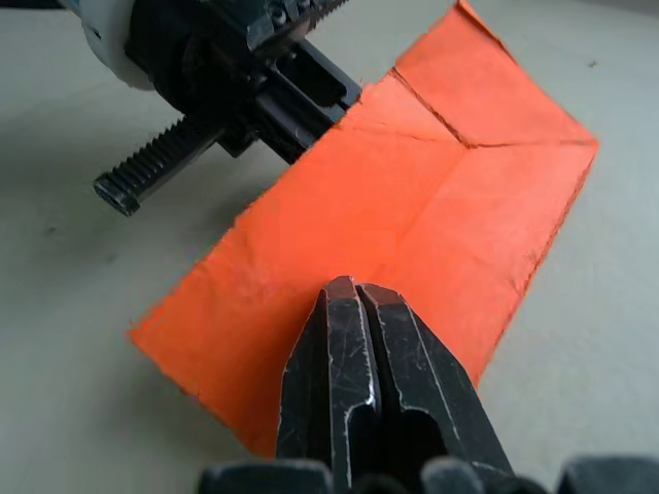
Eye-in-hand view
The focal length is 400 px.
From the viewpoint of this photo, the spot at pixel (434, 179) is 12.9 centimeters away.
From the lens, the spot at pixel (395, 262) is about 11.5 centimeters away.
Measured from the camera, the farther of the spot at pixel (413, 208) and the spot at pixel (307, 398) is the spot at pixel (413, 208).
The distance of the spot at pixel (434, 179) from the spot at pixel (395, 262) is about 3.3 centimeters.
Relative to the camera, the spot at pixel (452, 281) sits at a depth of 11.4 centimeters.
